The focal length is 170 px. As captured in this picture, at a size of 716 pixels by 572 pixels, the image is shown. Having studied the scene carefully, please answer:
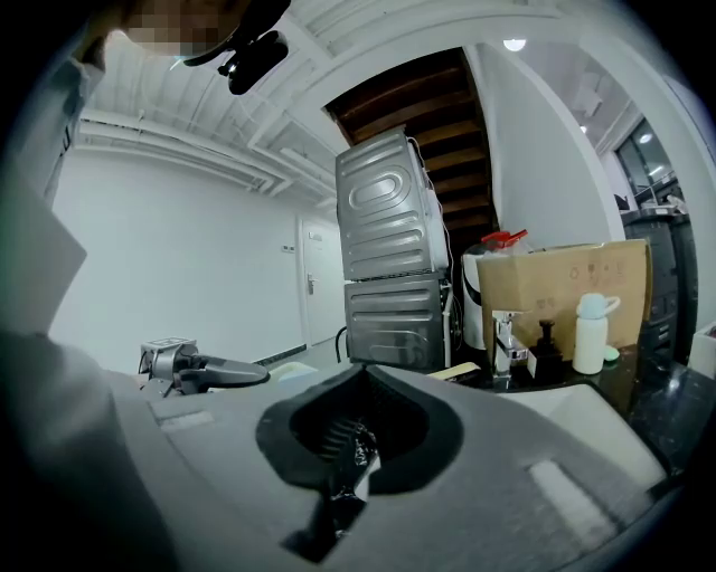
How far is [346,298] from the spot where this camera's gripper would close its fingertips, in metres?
0.86

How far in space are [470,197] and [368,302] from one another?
1923 millimetres

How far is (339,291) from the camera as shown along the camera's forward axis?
10.833ft

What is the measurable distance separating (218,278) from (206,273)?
149 mm

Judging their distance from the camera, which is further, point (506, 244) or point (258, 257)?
point (258, 257)

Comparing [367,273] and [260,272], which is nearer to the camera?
[367,273]

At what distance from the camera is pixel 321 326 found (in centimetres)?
279.7

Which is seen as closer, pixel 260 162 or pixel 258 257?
pixel 260 162

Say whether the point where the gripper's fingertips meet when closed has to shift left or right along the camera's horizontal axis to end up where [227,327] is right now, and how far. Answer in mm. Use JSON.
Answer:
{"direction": "left", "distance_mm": 1506}

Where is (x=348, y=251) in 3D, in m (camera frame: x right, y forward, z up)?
(-0.079, 0.943, 0.168)

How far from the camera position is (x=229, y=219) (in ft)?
5.46

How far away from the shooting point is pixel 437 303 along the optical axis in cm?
70.5

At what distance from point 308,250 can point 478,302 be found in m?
2.48

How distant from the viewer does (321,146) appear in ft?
5.64

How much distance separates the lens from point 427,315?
728mm

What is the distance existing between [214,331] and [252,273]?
0.82m

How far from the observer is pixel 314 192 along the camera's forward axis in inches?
105.03

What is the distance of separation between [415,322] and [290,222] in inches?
96.48

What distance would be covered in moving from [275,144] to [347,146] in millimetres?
847

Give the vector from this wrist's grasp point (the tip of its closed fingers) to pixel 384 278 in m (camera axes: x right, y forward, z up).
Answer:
(0.117, 0.733, 0.066)

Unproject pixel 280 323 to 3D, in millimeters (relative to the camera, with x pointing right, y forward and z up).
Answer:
(-1131, 2150, -580)

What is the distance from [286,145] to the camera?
1.58 meters

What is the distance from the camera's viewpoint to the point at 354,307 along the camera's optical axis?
93.3cm

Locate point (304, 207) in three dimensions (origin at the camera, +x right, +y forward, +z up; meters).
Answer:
(-1.006, 2.723, 1.300)

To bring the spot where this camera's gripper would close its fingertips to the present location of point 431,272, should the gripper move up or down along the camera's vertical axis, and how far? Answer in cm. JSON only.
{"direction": "up", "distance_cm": 9.5}

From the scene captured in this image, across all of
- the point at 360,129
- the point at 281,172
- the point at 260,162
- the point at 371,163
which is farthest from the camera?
the point at 281,172

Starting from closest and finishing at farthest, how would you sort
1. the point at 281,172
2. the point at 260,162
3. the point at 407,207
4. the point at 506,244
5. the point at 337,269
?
1. the point at 506,244
2. the point at 407,207
3. the point at 260,162
4. the point at 281,172
5. the point at 337,269
